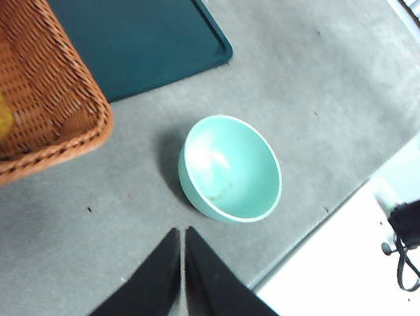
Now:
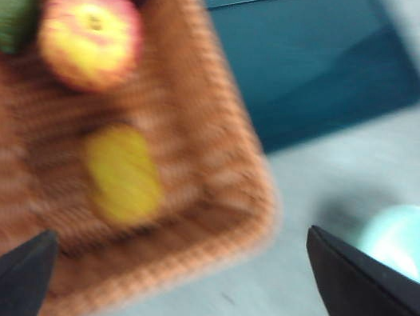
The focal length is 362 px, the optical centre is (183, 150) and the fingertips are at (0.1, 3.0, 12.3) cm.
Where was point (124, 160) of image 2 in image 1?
out of view
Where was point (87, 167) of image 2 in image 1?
out of view
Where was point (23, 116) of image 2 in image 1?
out of view
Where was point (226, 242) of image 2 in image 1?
[76, 146]
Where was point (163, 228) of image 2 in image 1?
[21, 156]
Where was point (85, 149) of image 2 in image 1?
out of view
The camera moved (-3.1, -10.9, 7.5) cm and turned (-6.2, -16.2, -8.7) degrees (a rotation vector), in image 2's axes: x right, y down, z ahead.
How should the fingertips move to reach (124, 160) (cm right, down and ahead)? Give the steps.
Match in image 1: out of view, so can't triangulate
Depth by eye ≈ 24.7 cm
Right of the camera = (x - centre x) · depth / focal length = (124 - 183) · 24.7 / 362 = -4.0 cm
Down from the camera = (y - centre y) · depth / focal length = (160 - 150) · 24.7 / 362 = 0.7 cm
From the fingertips = (right, down, depth) - fingertips = (-4.0, 0.7, 24.7) - (0.1, 3.0, 12.3) = (-4.1, -2.3, 12.4) cm
Between the fingers? no
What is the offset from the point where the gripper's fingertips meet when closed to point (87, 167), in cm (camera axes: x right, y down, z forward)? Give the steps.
Match in image 1: out of view, so can't triangulate
Depth by eye ≈ 24.8 cm
Right of the camera = (x - centre x) · depth / focal length = (87 - 183) · 24.8 / 362 = -6.6 cm
Down from the camera = (y - centre y) · depth / focal length = (167 - 150) · 24.8 / 362 = 1.2 cm
From the fingertips = (right, down, depth) - fingertips = (-6.6, 1.2, 24.8) - (0.1, 3.0, 12.3) = (-6.7, -1.8, 12.5) cm
Between the fingers? no
